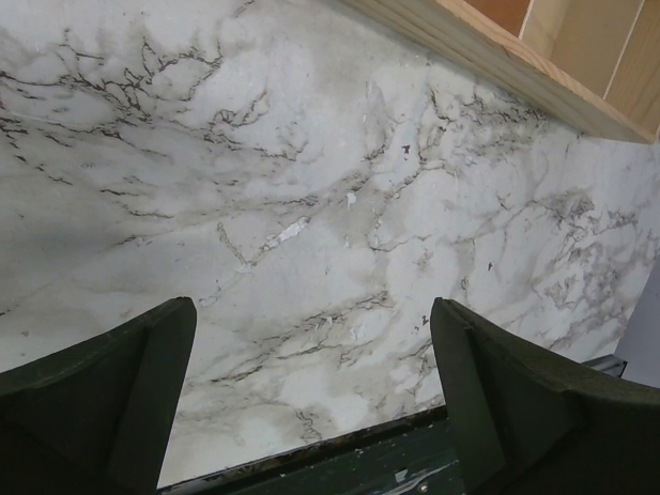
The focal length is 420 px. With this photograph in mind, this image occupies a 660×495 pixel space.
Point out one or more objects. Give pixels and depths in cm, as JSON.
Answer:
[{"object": "bare marble table", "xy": [307, 186], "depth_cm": 21.8}]

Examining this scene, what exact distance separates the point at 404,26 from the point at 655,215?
1.736 feet

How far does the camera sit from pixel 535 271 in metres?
0.401

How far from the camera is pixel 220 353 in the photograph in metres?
0.221

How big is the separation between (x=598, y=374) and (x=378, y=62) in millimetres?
184

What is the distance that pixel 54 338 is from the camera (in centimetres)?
17.0

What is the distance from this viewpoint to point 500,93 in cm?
28.2

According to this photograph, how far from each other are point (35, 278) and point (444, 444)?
39.0 centimetres

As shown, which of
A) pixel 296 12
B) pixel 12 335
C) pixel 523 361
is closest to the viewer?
pixel 523 361

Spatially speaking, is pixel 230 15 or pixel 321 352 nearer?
pixel 230 15

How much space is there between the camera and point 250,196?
0.659ft

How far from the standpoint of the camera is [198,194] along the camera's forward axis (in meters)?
0.186

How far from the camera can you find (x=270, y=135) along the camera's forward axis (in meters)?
0.196

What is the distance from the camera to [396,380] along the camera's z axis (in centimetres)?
32.6

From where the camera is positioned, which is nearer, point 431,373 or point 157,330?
point 157,330

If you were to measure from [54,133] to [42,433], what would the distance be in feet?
0.384

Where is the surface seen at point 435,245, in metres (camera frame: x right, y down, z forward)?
(0.075, -0.001, 0.297)

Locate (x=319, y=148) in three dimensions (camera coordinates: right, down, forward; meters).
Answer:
(-0.005, -0.050, 0.214)
